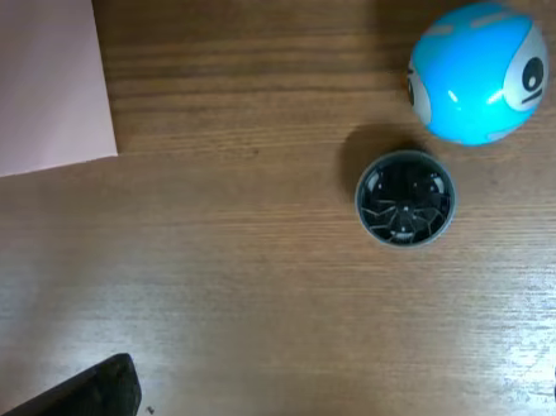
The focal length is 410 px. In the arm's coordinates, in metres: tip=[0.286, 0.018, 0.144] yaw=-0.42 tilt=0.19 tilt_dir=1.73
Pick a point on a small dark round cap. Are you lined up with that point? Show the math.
Small dark round cap: at (405, 200)
Where the gripper would land: (363, 226)
Error right in the picture ~ 0.022 m
Error up in the picture ~ 0.015 m
Picture right, in the arm's axes = (cos(yaw), sin(yaw)) = (cos(-0.42), sin(-0.42)) = (0.913, -0.408)
Picture up, in the arm's axes = (-sin(yaw), cos(yaw)) = (0.408, 0.913)
Move = error right * picture right + error up * picture up = 0.022 * (0.913, -0.408) + 0.015 * (0.408, 0.913) = (0.026, 0.005) m
Goal = tip + move = (0.286, 0.018) + (0.026, 0.005) = (0.312, 0.023) m
Length of the move = sqrt(0.026**2 + 0.005**2) = 0.026 m
Lined up (within 0.02 m)? 0.026 >= 0.02, so no
